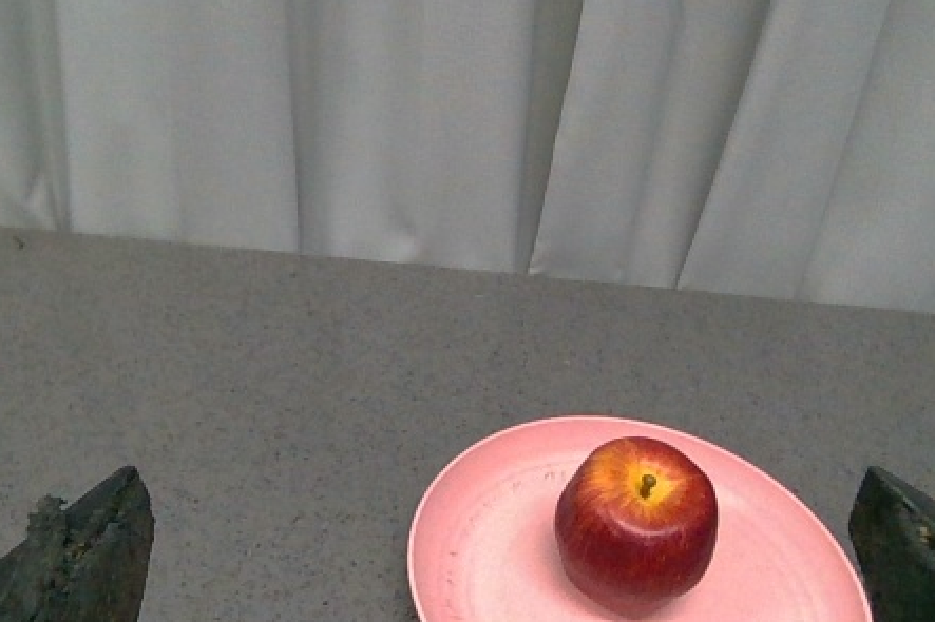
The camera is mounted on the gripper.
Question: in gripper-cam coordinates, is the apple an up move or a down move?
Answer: down

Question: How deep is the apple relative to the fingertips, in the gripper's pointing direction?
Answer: roughly 22.8 cm

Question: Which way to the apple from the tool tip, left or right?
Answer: right

